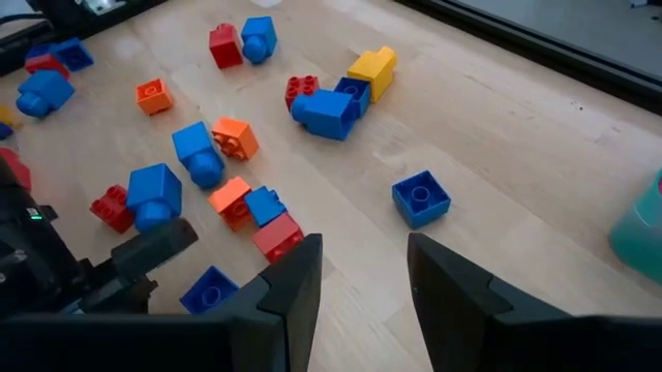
- how much do i slide the jaws over and up or down so they're lined up on the red block at column 223, row 41
- Move the gripper 5.6 in to the left and 3.1 in up.
- The gripper must shift which way to line up with the blue cube at column 421, row 199, left or right?
- Right, no doubt.
- Along the gripper's axis, how far is the red block at column 223, row 41 ahead of the jaws?
- Approximately 13.3 in.
